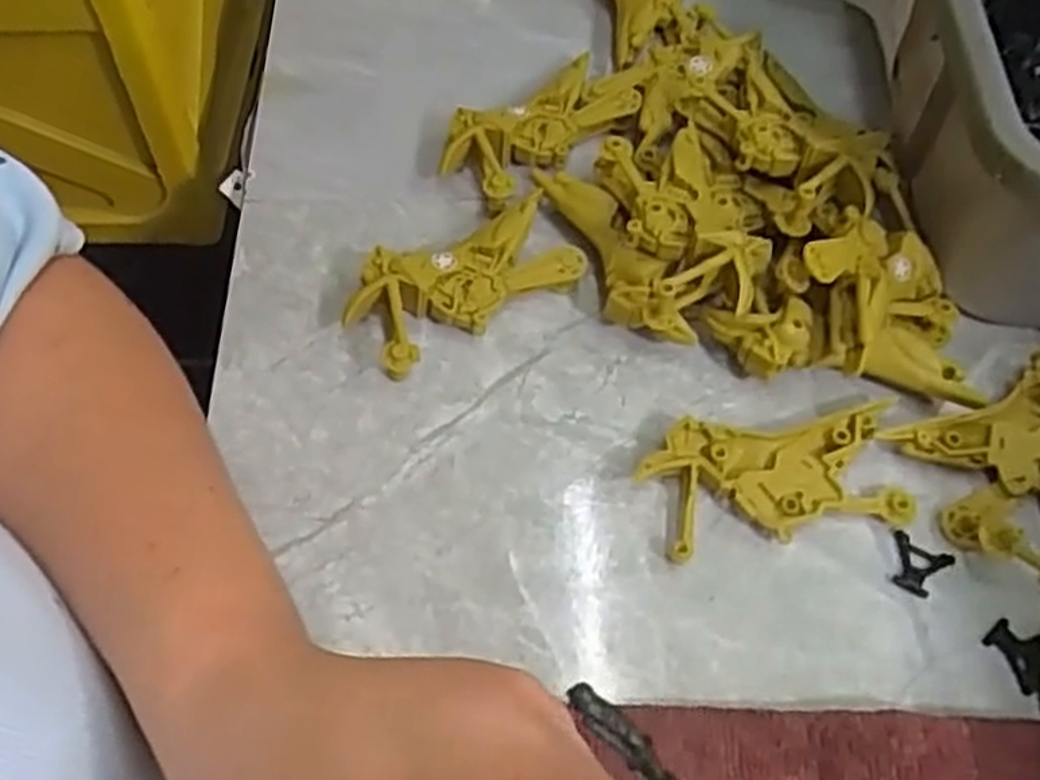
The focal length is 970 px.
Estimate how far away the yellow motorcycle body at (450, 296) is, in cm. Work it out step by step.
Edges: (342, 316), (537, 211)
Physical size: about 9.4 cm
Size in the image = sqrt((537 - 342)^2 + (316 - 211)^2) = 221 px
Depth = focal length * physical size / size in the image = 970 * 9.4 / 221 = 41.3 cm
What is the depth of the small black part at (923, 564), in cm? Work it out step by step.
Edges: (892, 534), (954, 564)
Physical size: about 2.4 cm
Size in the image = sqrt((954 - 892)^2 + (564 - 534)^2) = 69 px
Depth = focal length * physical size / size in the image = 970 * 2.4 / 69 = 33.7 cm
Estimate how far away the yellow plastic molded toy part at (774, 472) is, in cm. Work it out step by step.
Edges: (634, 474), (874, 437)
Physical size: about 9.1 cm
Size in the image = sqrt((874 - 634)^2 + (474 - 437)^2) = 243 px
Depth = focal length * physical size / size in the image = 970 * 9.1 / 243 = 36.3 cm
